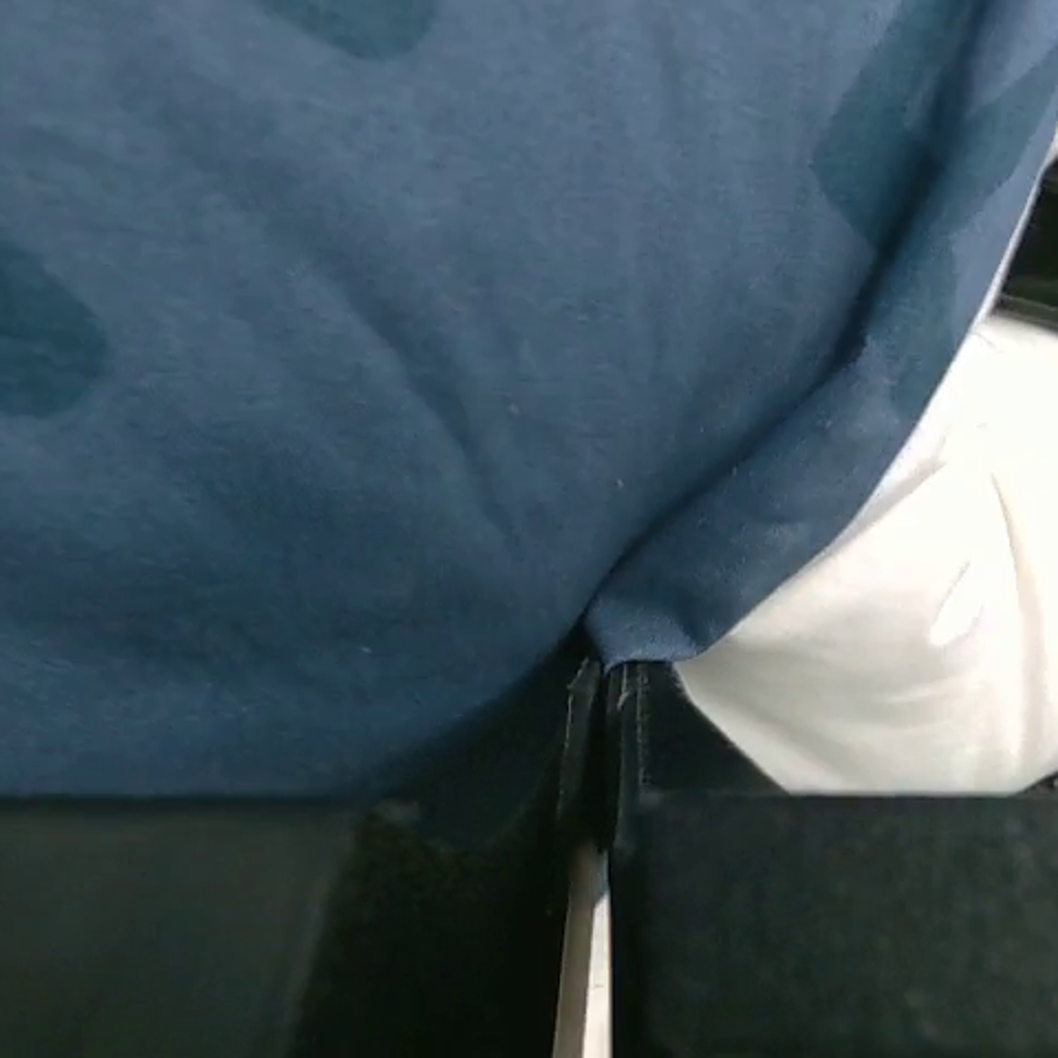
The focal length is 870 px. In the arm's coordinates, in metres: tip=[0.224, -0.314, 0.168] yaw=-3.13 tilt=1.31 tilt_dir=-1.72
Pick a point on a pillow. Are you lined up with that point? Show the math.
Pillow: at (1001, 620)
Spot straight below the gripper: (614, 648)
Gap right in the picture: about 0.076 m
Gap up in the picture: about 0.011 m
Picture right, in the arm's axes = (cos(yaw), sin(yaw)) = (cos(-3.13), sin(-3.13)) = (-1.000, -0.012)
Picture up, in the arm's axes = (-sin(yaw), cos(yaw)) = (0.012, -1.000)
Move = gap right * picture right + gap up * picture up = 0.076 * (-1.000, -0.012) + 0.011 * (0.012, -1.000) = (-0.076, -0.012) m
Goal = tip + move = (0.224, -0.314) + (-0.076, -0.012) = (0.148, -0.326) m
Length of the move = sqrt((-0.076)^2 + (-0.012)^2) = 0.077 m
Lined up (within 0.02 m)? 0.077 >= 0.02, so no
